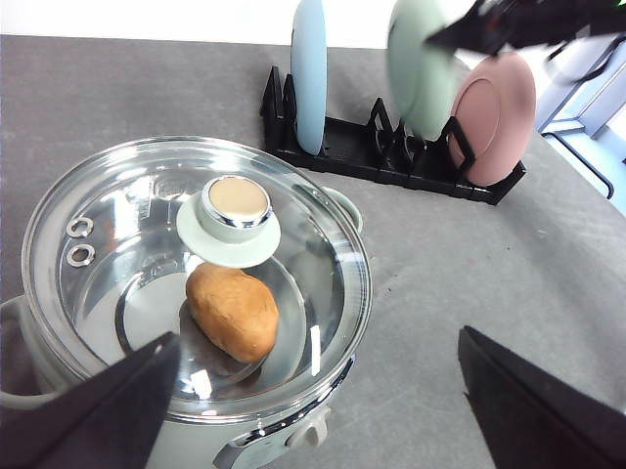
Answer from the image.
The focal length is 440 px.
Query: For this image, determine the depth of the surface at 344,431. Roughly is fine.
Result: Its depth is about 17in.
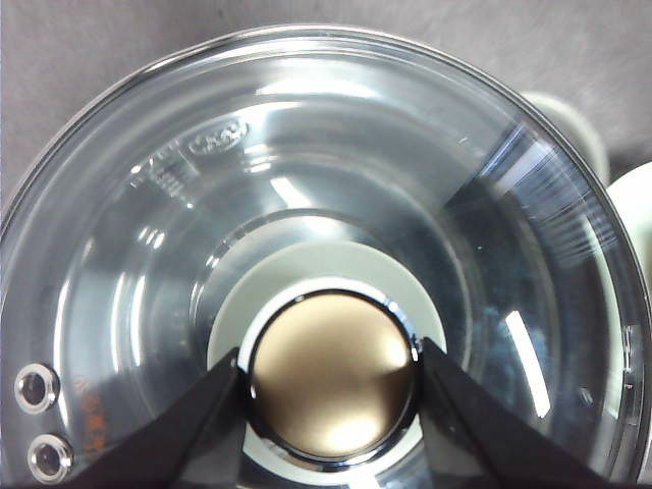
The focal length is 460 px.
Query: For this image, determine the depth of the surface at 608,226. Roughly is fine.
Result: Its depth is about 7in.
